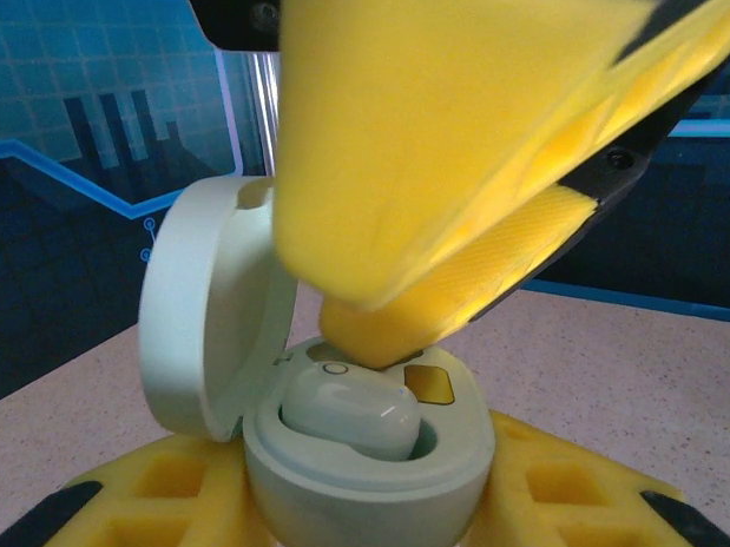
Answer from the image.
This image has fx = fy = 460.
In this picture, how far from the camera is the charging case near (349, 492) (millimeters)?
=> 55mm
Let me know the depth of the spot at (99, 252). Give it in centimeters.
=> 57.6cm
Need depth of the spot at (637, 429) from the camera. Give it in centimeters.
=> 38.9cm
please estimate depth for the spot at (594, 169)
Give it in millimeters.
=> 101mm
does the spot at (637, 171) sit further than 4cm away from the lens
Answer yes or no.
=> Yes
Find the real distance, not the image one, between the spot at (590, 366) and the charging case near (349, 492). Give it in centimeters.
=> 48.3cm
